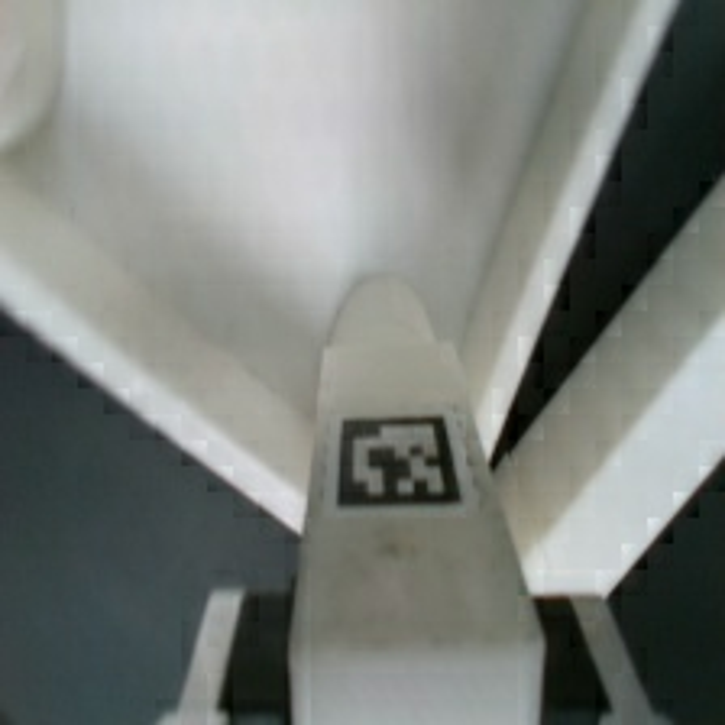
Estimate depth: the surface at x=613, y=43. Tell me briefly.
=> Looks like 13.2cm.
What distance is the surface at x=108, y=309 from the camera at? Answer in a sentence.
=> It's 13.8cm away.
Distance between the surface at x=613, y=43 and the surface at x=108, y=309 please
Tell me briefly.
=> roughly 13.8cm
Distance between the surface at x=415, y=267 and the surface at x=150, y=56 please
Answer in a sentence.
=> I'd say 7.9cm.
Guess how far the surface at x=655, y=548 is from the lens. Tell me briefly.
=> Looks like 17.1cm.
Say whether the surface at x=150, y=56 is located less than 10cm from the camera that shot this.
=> nope
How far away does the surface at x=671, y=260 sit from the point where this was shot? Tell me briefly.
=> 14.5cm or so.
